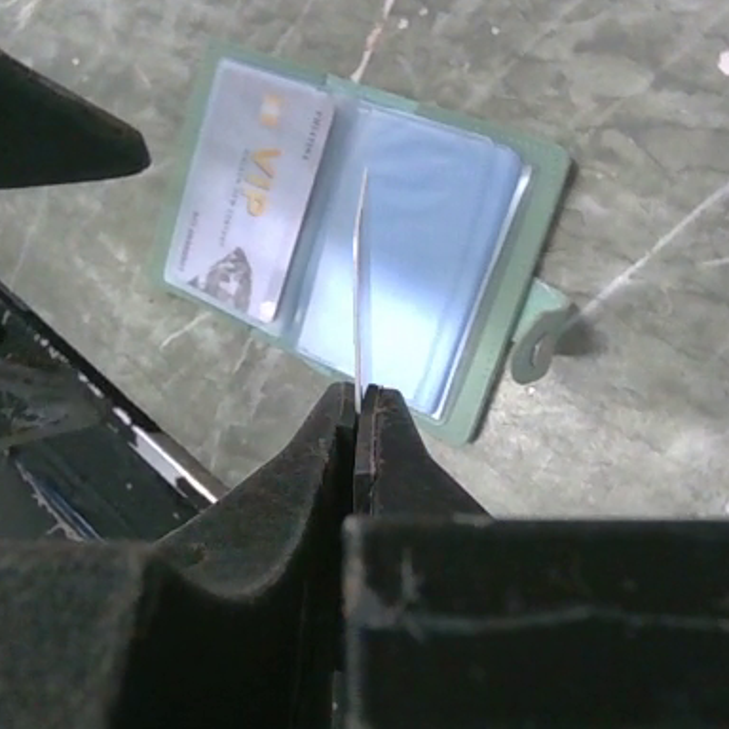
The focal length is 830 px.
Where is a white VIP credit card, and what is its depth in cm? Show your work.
Location: (268, 116)
Endpoints: (216, 302), (279, 77)
Span in pixels = √((279 - 216)² + (302 - 77)²) = 234 px
Actual span ≈ 8.9 cm
Depth = focal length · actual span / span in pixels = 830 · 8.9 / 234 = 31.6 cm
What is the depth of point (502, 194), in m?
0.26
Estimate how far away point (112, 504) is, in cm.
37.3
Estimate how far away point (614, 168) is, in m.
0.25
